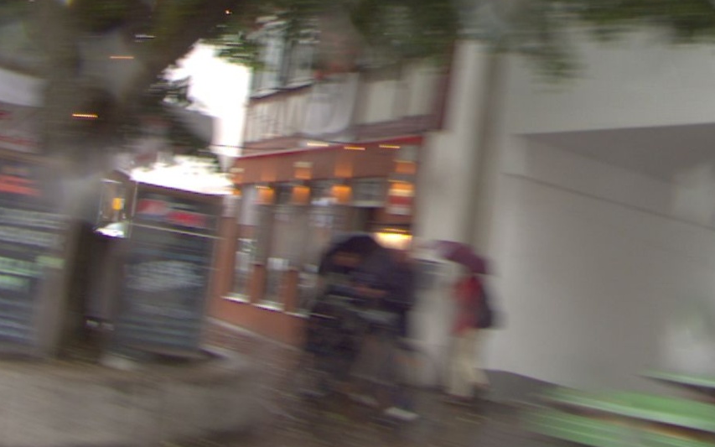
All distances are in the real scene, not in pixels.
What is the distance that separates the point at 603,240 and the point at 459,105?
2.53 m

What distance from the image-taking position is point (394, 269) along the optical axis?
7.91 meters

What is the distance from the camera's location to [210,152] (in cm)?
773

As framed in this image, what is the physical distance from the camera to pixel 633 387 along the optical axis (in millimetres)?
10861

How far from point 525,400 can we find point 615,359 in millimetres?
1639

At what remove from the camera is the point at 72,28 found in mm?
6767

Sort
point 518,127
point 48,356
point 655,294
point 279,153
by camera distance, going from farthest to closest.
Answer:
point 279,153, point 655,294, point 518,127, point 48,356

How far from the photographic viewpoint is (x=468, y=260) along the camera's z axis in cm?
862

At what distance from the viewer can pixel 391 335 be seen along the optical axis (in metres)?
7.81

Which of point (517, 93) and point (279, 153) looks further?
point (279, 153)

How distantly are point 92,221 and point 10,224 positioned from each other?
1017 mm

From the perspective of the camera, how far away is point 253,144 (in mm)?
15067

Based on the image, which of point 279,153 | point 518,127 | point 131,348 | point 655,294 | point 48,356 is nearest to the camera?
point 48,356

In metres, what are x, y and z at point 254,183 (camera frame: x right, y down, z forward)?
(-1.73, -0.65, 14.71)

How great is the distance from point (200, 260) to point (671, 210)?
23.0 ft

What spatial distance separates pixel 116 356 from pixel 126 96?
195 cm

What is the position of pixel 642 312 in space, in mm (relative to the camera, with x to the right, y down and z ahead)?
(3917, 1167, 10937)

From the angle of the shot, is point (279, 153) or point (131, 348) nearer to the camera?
point (131, 348)

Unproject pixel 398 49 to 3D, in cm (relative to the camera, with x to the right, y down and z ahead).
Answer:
(34, -133, 669)

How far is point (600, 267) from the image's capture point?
412 inches

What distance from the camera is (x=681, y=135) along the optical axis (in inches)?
321

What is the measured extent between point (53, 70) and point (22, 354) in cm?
222

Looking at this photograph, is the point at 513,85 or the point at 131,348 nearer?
the point at 131,348
